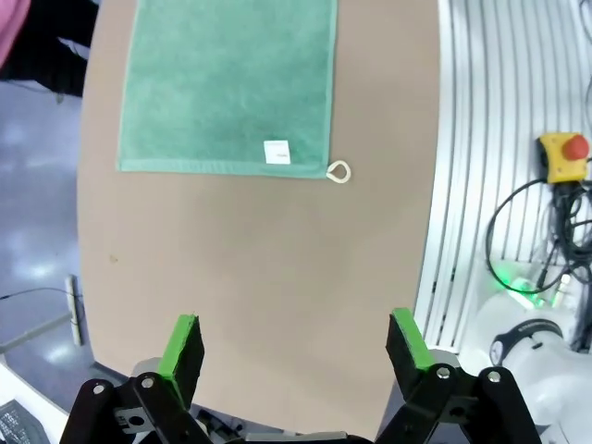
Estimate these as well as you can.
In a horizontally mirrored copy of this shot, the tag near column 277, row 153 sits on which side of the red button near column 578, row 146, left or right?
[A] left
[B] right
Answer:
B
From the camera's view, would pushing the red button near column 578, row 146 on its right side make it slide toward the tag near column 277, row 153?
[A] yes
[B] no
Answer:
A
